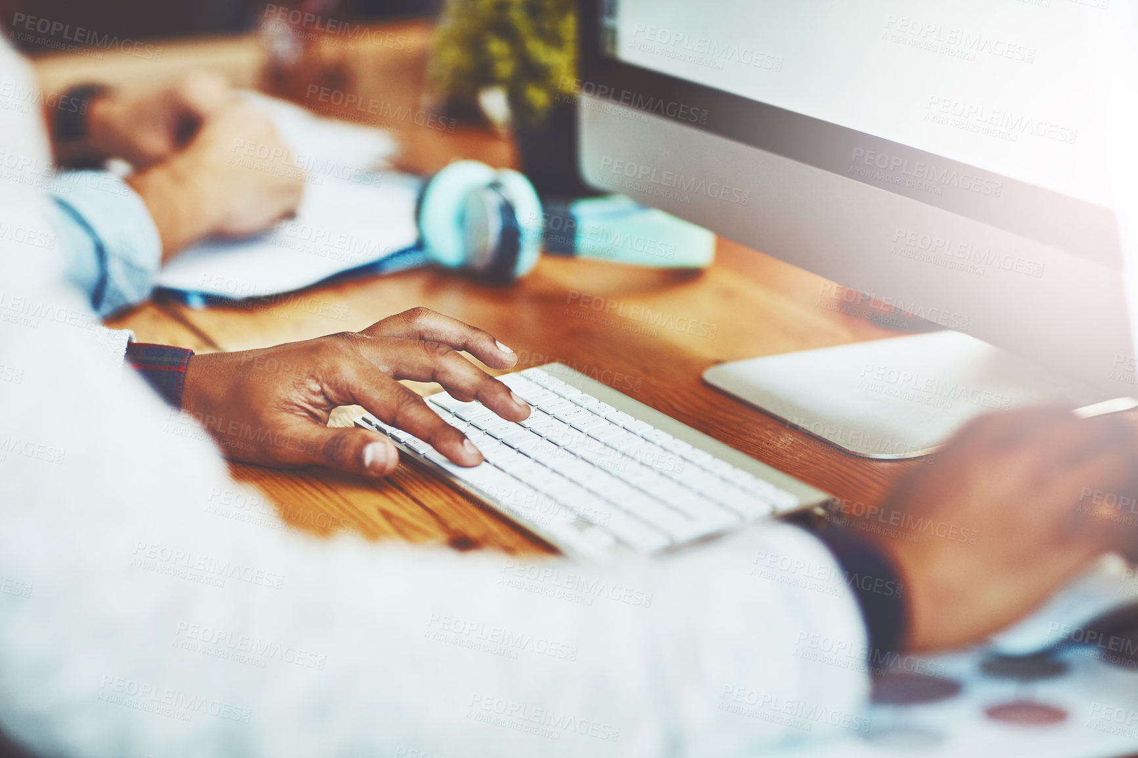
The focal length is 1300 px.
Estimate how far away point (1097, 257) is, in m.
0.669
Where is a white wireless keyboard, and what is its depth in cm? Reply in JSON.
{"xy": [604, 469], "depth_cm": 67.3}
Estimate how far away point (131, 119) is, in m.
1.124
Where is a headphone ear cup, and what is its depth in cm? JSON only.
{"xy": [450, 211], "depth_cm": 94.4}
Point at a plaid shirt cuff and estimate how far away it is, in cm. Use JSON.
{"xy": [161, 368], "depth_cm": 73.0}
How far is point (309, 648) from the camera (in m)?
0.577
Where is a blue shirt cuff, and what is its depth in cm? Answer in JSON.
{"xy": [107, 238], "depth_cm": 85.5}
